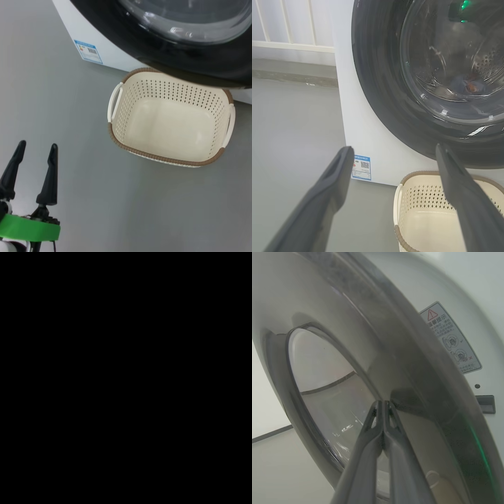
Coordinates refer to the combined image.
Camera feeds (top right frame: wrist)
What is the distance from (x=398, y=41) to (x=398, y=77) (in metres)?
0.076

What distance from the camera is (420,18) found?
383mm

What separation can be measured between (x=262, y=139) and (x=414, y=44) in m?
0.815

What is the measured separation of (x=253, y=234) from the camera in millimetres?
542

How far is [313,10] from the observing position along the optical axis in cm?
119.8

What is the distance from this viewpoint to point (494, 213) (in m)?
0.059

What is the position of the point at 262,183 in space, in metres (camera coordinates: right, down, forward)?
(-0.397, 0.200, 0.701)

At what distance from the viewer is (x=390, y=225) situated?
0.546 metres

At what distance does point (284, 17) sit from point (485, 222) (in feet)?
4.921

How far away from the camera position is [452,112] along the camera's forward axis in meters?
0.459

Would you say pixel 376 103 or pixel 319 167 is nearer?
pixel 376 103

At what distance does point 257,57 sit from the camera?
5.082 ft

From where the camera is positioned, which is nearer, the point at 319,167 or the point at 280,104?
the point at 319,167

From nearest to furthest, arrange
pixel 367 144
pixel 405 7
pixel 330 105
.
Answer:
pixel 405 7 < pixel 367 144 < pixel 330 105

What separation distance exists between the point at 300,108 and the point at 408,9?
92.1cm

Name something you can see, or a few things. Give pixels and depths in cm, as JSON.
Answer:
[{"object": "white railing", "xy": [267, 42], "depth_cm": 138.5}]

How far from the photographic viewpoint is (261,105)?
47.30 inches

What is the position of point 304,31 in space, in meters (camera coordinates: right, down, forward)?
(-0.463, -0.609, 1.285)
